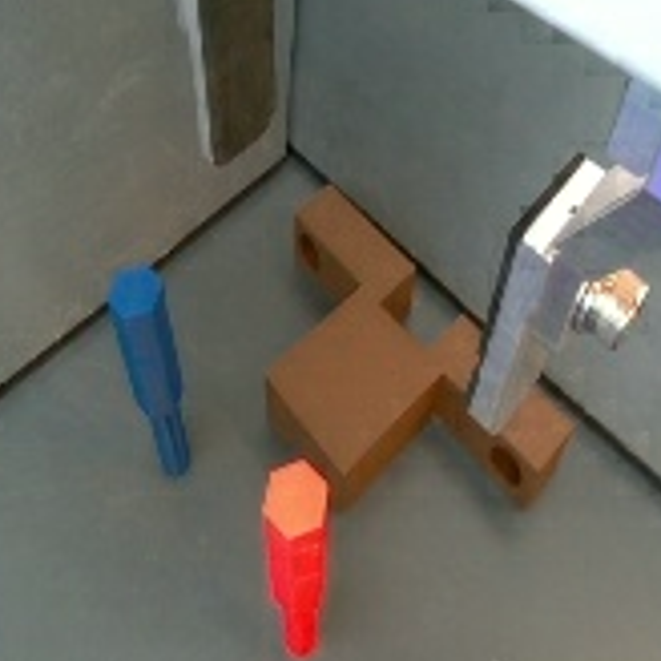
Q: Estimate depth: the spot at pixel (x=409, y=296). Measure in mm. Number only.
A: 371
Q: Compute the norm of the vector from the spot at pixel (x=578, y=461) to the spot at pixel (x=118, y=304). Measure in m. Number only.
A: 0.24
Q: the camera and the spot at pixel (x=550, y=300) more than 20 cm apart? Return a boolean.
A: false
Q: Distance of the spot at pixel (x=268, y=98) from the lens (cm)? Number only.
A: 18
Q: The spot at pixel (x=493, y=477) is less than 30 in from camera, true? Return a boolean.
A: true
